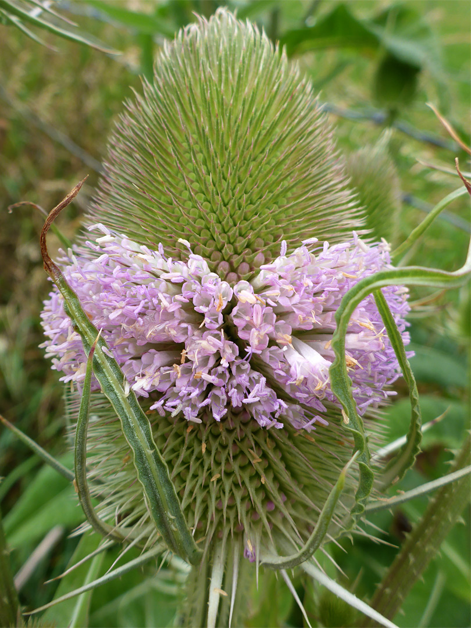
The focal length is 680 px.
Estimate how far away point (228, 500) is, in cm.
9.6
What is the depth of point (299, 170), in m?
0.101
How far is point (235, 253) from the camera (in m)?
0.097
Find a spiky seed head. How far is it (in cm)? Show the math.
Location: (222, 304)
Opposite edges: (218, 14), (222, 585)
Size in pixels = √((222 - 218)² + (585 - 14)²) = 571 px
True size ≈ 8.0 cm
Depth = focal length · true size / size in pixels = 680 · 8.0 / 571 = 9.5 cm
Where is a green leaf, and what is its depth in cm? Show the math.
Location: (128, 415)
Opposite edges: (46, 220), (194, 563)
Size in pixels = √((194 - 46)² + (563 - 220)²) = 374 px
True size ≈ 4.4 cm
Depth = focal length · true size / size in pixels = 680 · 4.4 / 374 = 8.0 cm
